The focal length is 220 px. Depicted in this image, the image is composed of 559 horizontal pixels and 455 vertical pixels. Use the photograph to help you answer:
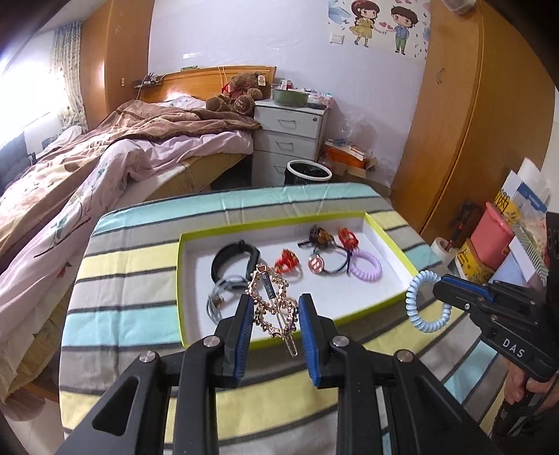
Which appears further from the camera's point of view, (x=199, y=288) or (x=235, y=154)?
(x=235, y=154)

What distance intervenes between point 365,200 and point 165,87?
2111mm

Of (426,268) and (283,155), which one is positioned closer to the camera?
(426,268)

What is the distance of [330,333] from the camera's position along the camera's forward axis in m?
0.08

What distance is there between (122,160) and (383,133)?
5.201 ft

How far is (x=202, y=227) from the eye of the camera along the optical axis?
1.014 ft

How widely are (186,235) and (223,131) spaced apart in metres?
0.92

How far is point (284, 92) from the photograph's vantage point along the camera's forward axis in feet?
3.13

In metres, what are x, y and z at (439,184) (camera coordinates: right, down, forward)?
(0.709, -0.265, 0.716)

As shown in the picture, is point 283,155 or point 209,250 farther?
point 283,155

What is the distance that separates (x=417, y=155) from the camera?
1016 millimetres

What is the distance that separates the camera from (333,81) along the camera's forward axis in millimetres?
1168

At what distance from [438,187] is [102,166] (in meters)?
1.25

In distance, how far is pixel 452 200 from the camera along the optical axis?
0.70 meters

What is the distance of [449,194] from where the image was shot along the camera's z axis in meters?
0.69

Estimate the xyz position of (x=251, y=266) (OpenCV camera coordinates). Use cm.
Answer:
(-3.0, 2.4, 23.9)

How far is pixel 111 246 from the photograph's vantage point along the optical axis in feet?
0.85
